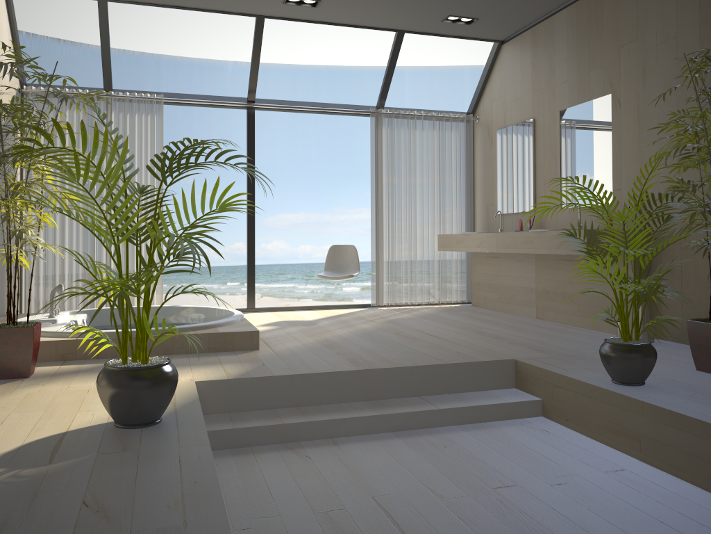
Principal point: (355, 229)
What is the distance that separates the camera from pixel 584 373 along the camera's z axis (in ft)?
10.6

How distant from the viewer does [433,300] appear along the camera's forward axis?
662 centimetres

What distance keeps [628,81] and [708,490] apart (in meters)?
3.19

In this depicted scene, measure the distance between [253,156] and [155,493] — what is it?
4.74m

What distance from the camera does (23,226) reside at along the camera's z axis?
10.3 ft

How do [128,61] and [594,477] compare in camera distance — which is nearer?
[594,477]

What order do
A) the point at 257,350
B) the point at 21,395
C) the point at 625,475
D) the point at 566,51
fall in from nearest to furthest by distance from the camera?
the point at 625,475
the point at 21,395
the point at 257,350
the point at 566,51

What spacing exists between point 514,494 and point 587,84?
3.75 m

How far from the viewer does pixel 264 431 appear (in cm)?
291

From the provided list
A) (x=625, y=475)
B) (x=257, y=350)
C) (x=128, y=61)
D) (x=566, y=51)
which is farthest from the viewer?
(x=128, y=61)

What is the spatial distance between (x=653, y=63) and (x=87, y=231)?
16.0 ft

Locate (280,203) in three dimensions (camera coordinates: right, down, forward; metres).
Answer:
(-2.03, -0.72, 16.53)

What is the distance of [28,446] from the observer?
6.93ft

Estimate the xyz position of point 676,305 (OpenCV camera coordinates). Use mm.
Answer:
(2189, 514, 4189)

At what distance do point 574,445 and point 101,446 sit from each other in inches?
81.6

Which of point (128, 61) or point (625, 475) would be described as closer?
point (625, 475)

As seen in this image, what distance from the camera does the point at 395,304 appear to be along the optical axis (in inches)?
255

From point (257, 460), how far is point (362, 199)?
46.6 ft

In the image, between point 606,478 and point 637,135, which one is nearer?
point 606,478

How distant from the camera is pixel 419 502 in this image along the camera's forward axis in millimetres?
2265

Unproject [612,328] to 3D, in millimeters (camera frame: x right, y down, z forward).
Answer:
(1920, 734, 4588)

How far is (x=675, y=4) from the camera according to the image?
13.8 ft

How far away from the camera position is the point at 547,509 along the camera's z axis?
220cm
